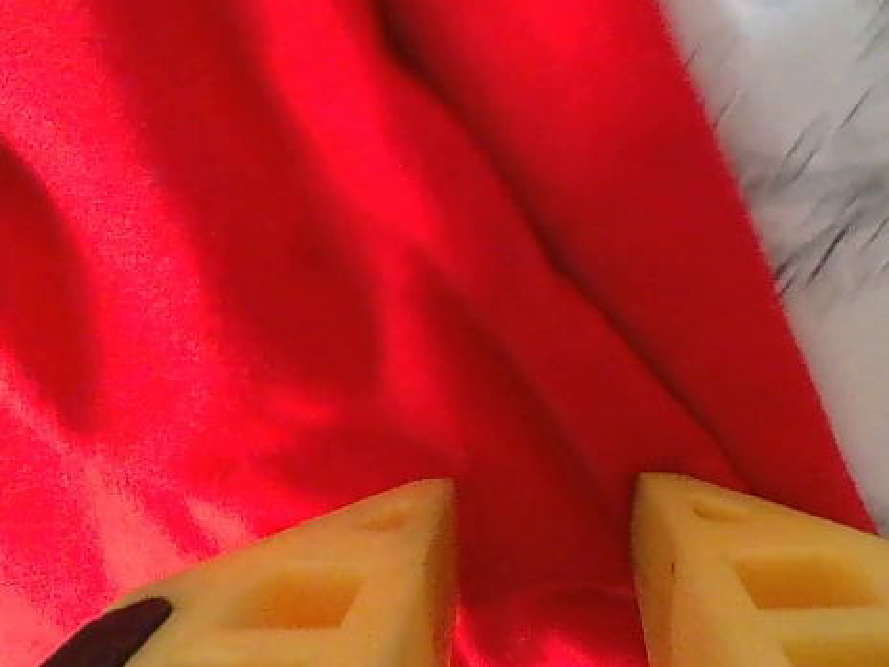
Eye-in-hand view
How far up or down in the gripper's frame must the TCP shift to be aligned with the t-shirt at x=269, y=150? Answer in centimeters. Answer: 4.0cm up
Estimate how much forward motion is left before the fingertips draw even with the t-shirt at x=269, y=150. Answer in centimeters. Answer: approximately 2.2cm
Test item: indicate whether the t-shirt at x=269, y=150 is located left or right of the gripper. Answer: left
